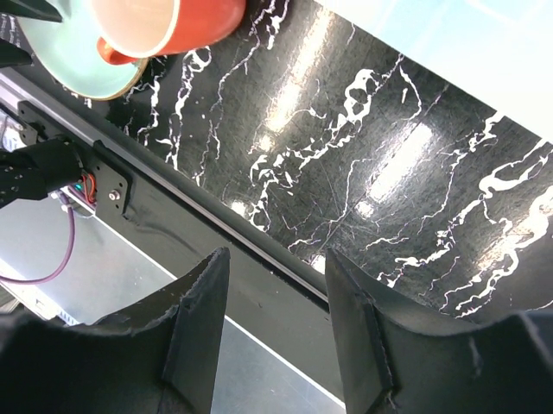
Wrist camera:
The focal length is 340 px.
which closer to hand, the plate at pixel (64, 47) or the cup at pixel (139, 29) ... The cup
